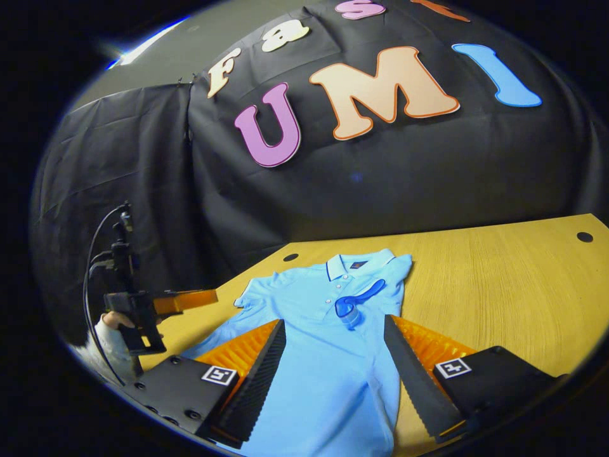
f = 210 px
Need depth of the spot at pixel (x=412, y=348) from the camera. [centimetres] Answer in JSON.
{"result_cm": 8.1}

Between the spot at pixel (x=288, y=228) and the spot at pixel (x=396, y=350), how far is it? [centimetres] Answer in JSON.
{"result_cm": 68.0}

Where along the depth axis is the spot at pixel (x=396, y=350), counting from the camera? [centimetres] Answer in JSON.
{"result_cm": 9.7}

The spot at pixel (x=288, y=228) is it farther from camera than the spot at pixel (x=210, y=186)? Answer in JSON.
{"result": false}

